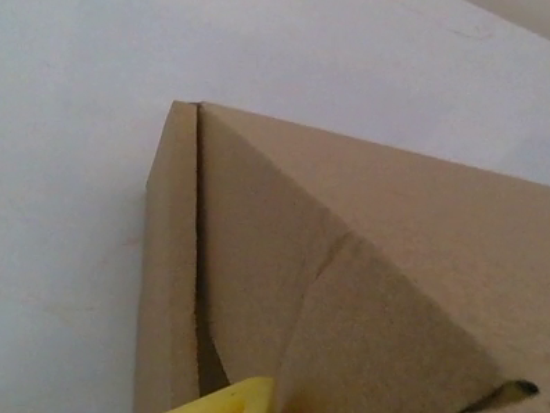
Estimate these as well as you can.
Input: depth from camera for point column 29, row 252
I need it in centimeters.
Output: Its depth is about 18.8 cm.
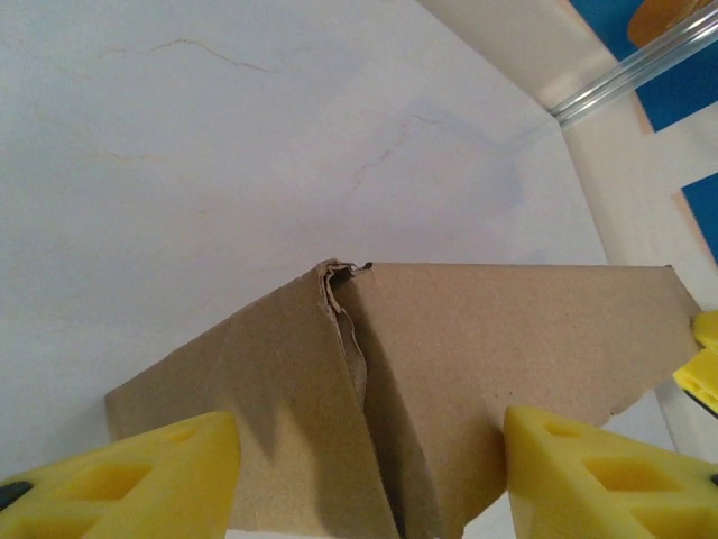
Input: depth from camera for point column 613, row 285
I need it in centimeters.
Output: Its depth is about 18.9 cm.
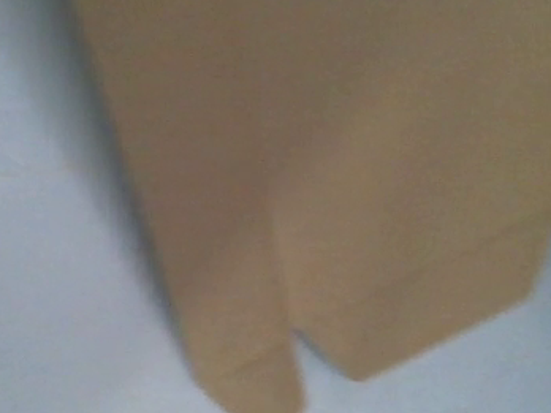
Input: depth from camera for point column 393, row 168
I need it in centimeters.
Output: Its depth is about 27.6 cm.
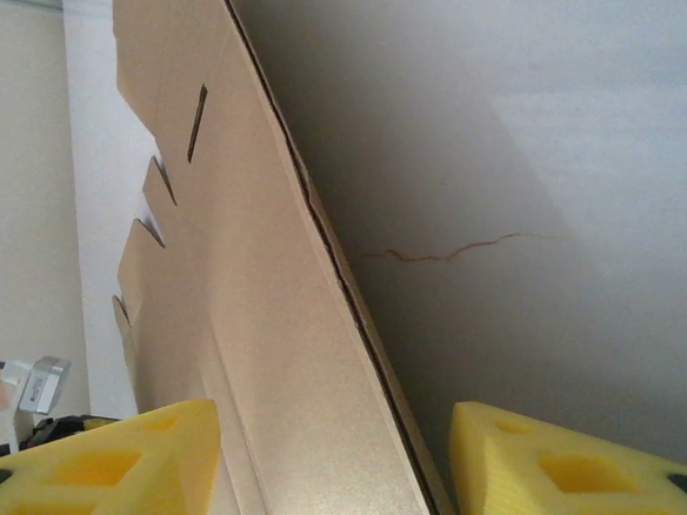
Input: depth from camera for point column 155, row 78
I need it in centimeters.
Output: Its depth is about 27.9 cm.
